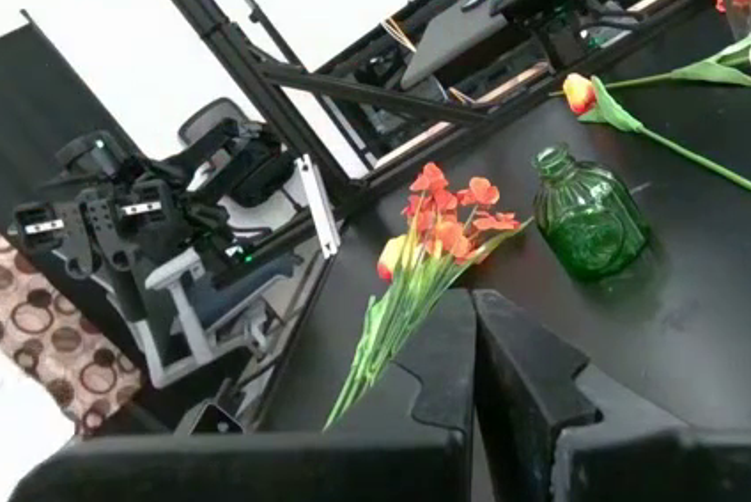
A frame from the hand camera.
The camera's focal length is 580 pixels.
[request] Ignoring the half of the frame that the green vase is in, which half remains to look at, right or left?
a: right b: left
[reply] b
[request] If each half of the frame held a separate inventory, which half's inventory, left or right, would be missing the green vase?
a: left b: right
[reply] a
